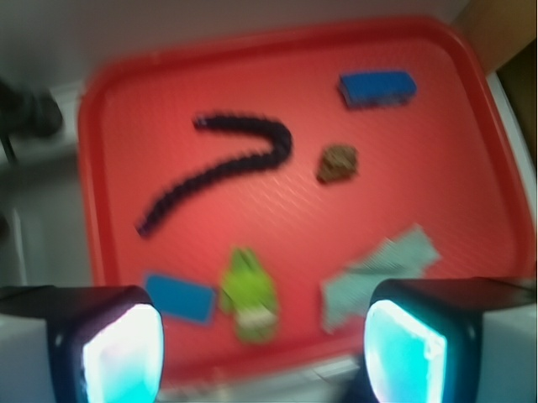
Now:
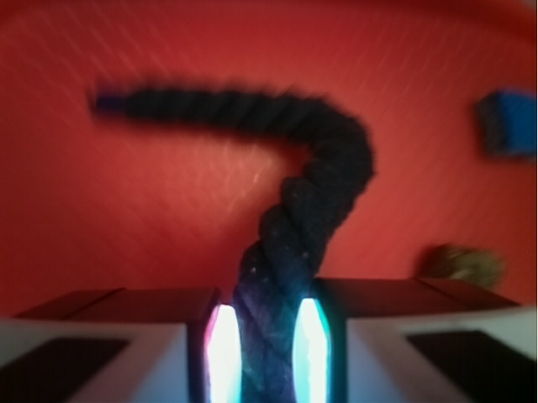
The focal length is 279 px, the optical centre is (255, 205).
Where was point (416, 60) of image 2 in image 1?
[304, 79]
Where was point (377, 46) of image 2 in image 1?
[283, 77]
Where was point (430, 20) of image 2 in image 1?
[311, 59]
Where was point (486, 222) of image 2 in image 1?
[357, 146]
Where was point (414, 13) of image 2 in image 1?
[301, 58]
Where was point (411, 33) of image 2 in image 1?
[300, 67]
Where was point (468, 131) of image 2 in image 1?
[338, 104]
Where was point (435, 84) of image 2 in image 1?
[315, 87]
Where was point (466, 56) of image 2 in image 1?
[333, 70]
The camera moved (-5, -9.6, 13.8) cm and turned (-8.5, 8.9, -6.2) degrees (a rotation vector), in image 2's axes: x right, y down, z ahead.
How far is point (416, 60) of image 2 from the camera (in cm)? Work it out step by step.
In image 1: (304, 79)
Lens distortion: too large to triangulate
Depth ≈ 11.9 cm
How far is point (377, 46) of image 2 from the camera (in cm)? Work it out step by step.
In image 1: (283, 77)
Lens distortion: too large to triangulate
Depth ≈ 11.5 cm
